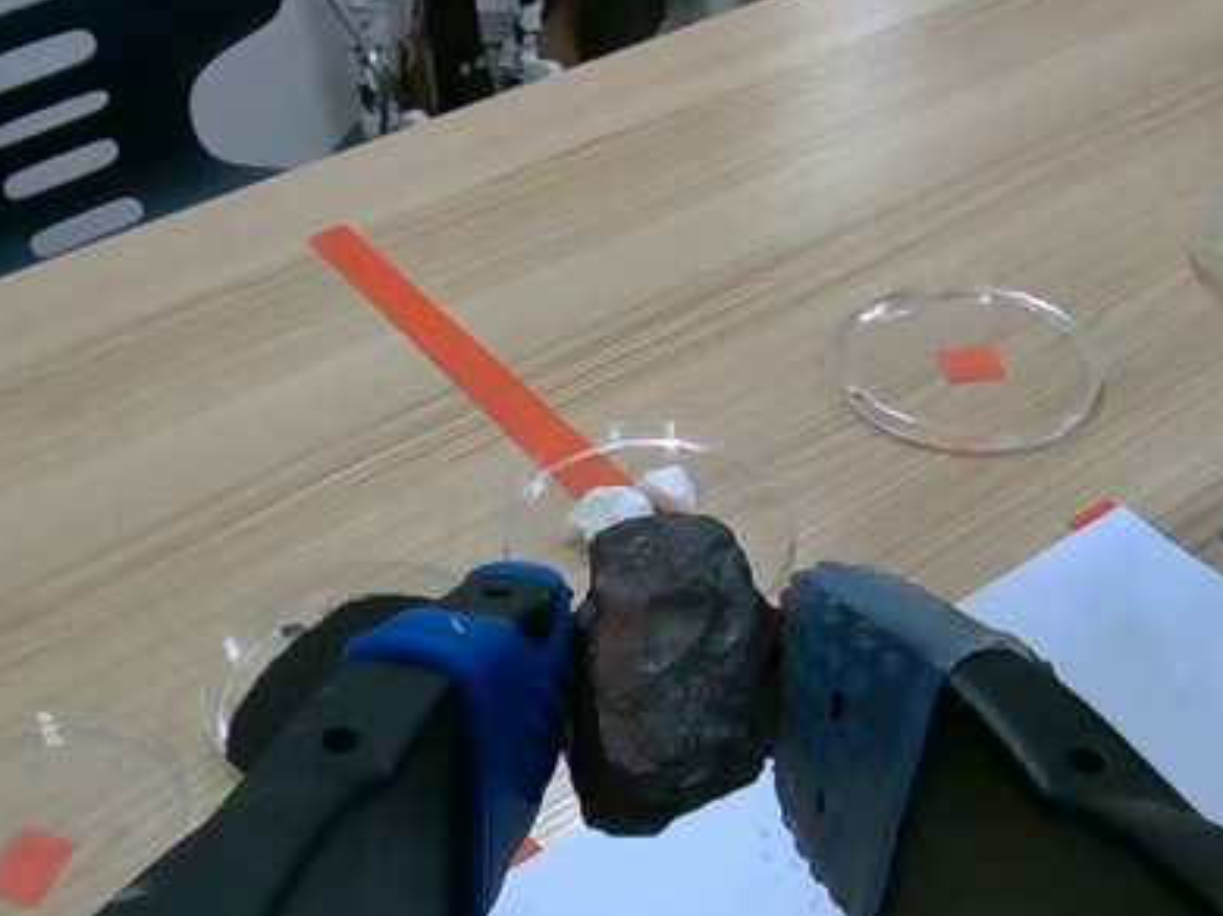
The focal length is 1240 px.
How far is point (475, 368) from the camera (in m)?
0.46
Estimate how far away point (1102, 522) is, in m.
0.38
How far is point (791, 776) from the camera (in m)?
0.14
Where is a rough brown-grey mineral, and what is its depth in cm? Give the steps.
Position in the image: (682, 635)
Edge pixels: (667, 823), (683, 516)
Size in the image = √((683 - 667)² + (823 - 516)²) = 307 px
Actual size ≈ 3.3 cm
Distance from the camera = focal length × actual size / size in the image = 1240 × 3.3 / 307 = 13.3 cm
